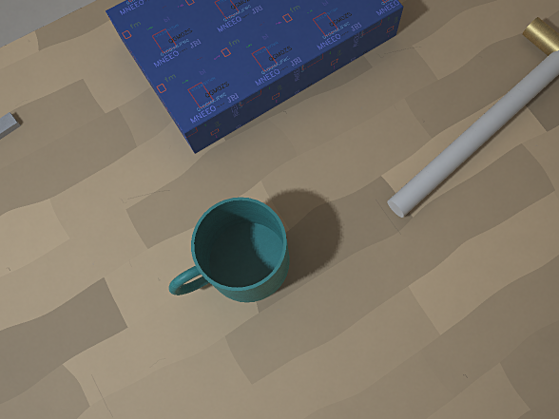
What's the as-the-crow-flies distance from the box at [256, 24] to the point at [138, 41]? approx. 13.4 cm
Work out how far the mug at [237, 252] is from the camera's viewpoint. approx. 60.6 cm
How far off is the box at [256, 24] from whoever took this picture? approx. 62.3 cm
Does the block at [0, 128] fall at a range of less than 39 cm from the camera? no
